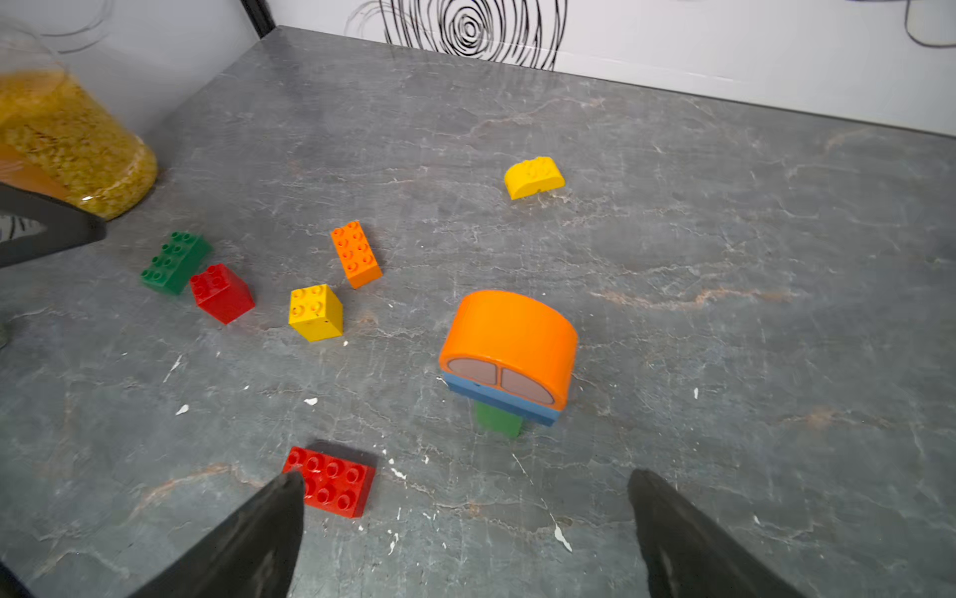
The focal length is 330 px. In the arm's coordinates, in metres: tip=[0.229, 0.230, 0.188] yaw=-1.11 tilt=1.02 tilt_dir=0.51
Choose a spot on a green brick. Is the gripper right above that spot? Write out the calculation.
Green brick: at (174, 266)
Where the gripper would land: (487, 509)
Gap right in the picture ≈ -0.320 m
Gap up in the picture ≈ 0.199 m
Picture right, in the arm's axes = (cos(yaw), sin(yaw)) = (cos(-1.11), sin(-1.11)) = (0.445, -0.896)
Picture up, in the arm's axes = (-sin(yaw), cos(yaw)) = (0.896, 0.445)
Move = gap right × picture right + gap up × picture up = -0.320 × (0.445, -0.896) + 0.199 × (0.896, 0.445) = (0.036, 0.375) m
Goal = tip + move = (0.229, 0.230) + (0.036, 0.375) = (0.265, 0.605) m
Length of the move = √(0.036² + 0.375²) = 0.377 m
Lined up (within 0.02 m)? 0.377 ≥ 0.02, so no
